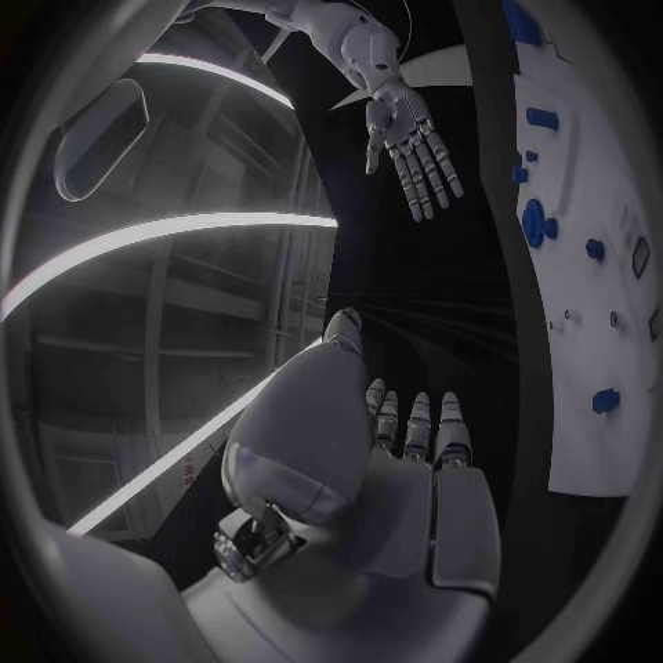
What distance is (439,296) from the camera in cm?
100.1

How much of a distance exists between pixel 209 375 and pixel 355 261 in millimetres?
2094

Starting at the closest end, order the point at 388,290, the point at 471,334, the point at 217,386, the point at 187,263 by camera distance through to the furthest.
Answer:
the point at 471,334, the point at 388,290, the point at 187,263, the point at 217,386

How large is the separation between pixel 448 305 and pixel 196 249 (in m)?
2.406

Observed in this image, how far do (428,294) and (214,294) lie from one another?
6.730 ft

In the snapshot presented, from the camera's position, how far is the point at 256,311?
88.97 inches

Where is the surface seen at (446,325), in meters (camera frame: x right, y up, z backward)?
(0.604, 0.026, -0.911)

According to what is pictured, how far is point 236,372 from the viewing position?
2.349 meters

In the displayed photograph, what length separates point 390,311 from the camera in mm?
1155

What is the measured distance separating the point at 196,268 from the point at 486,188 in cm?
242.3

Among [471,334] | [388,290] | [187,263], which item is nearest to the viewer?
[471,334]

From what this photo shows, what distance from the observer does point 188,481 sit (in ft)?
4.928

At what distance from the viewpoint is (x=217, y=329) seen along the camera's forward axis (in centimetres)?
204.8

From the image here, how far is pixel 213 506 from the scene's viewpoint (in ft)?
1.938

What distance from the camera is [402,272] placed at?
113.9cm

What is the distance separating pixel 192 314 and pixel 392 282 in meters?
2.095

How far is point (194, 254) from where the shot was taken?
168.6cm

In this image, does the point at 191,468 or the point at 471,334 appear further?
the point at 191,468

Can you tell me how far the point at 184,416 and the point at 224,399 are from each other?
58.2cm

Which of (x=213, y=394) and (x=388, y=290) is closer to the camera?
(x=388, y=290)

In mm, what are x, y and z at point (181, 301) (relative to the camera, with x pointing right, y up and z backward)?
(-1571, 241, -1538)

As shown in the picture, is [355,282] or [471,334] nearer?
[471,334]

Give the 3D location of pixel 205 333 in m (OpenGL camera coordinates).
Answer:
(-1.551, -0.023, -1.931)
